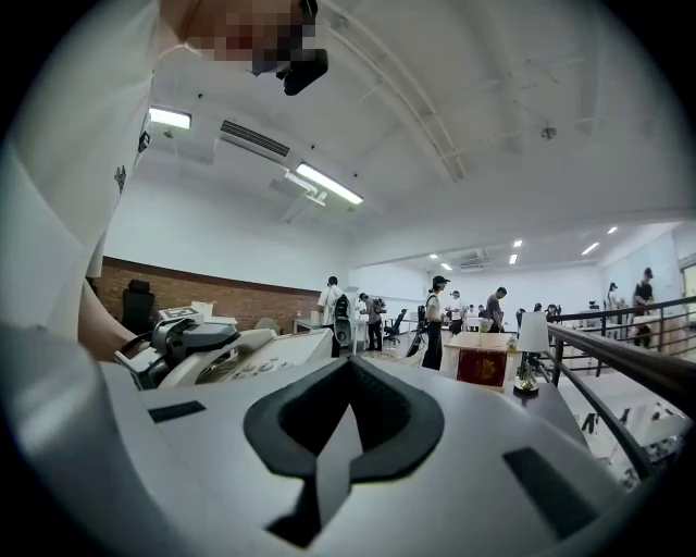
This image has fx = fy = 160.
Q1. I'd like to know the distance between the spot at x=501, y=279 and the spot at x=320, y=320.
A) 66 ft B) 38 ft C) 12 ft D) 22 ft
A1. D

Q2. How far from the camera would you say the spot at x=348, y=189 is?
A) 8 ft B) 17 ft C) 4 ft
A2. A

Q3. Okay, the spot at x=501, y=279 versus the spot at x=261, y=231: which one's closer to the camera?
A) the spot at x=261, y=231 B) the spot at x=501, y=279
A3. A

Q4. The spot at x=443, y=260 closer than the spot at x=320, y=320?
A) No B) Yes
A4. A

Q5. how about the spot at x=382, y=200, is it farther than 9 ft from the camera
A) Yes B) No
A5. A

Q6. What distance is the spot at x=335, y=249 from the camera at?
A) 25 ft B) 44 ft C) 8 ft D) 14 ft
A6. D

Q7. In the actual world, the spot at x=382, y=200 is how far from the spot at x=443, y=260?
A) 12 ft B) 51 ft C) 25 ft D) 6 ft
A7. A

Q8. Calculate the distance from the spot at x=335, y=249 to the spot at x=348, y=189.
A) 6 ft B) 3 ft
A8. A

